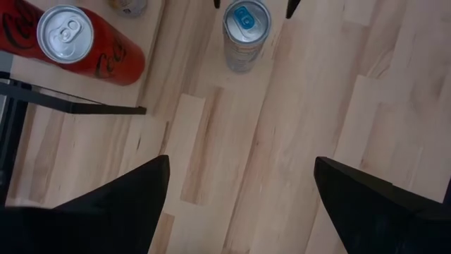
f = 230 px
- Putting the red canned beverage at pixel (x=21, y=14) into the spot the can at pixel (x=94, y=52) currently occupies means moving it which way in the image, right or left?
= right
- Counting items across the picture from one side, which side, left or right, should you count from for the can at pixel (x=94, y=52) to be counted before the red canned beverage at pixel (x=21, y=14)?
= right
